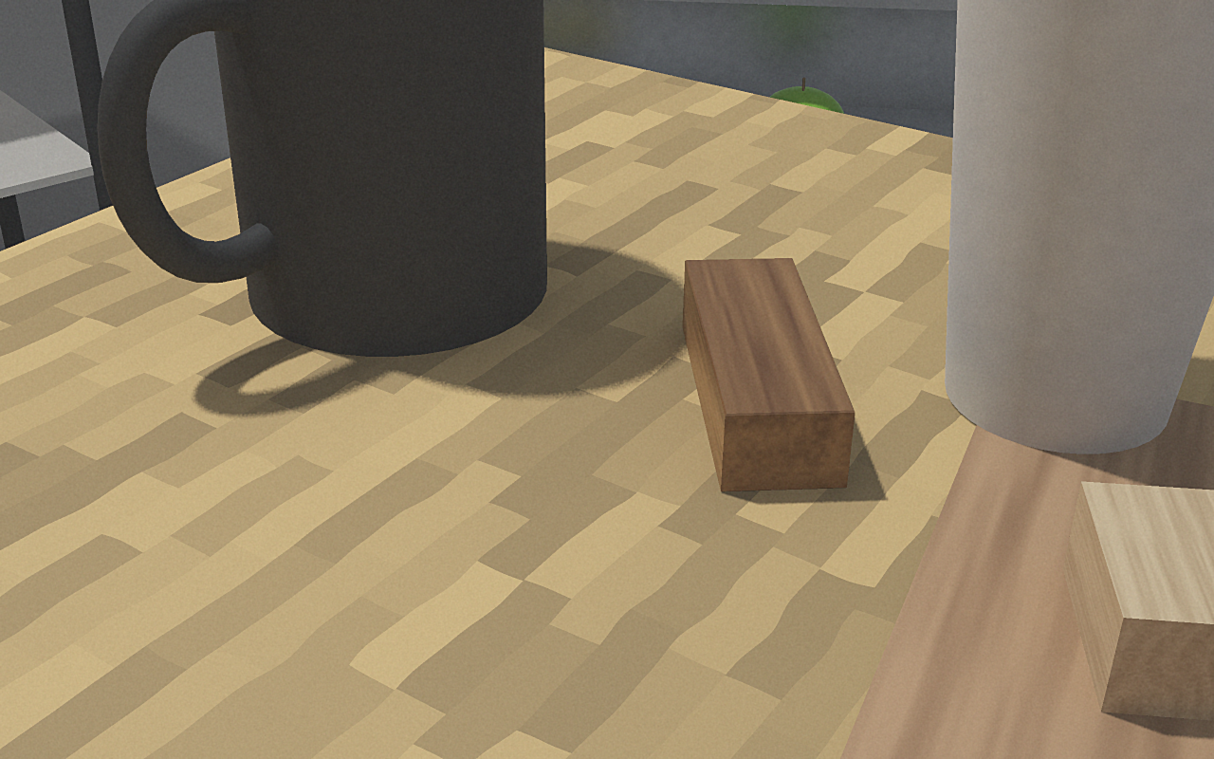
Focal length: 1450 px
Side to side, the width of the block at 764,377 is about 31 mm.
Along the camera's viewing axis, the block at 764,377 is 307 mm out.
